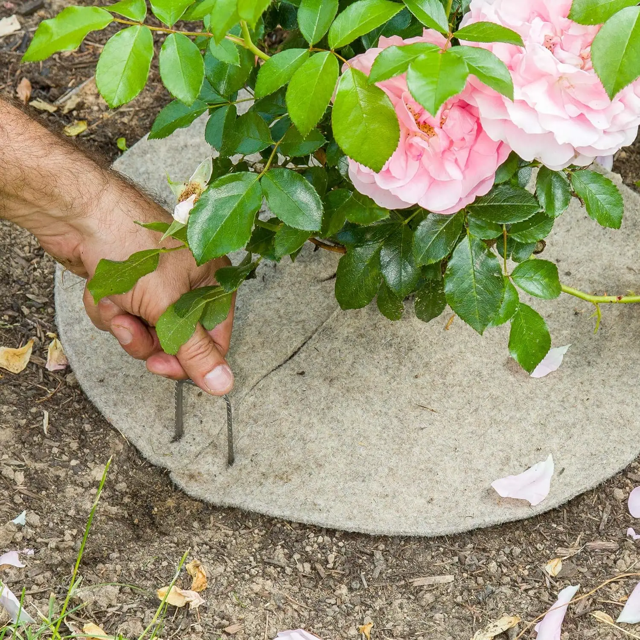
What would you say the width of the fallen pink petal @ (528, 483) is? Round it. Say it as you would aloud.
Two centimetres

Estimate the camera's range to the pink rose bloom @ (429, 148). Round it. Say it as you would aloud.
Forty-four centimetres

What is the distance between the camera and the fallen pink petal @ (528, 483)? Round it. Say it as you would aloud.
Sixty-four centimetres

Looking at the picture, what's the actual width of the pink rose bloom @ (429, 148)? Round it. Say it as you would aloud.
Eight centimetres

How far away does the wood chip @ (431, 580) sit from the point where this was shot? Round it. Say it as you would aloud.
Sixty-two centimetres

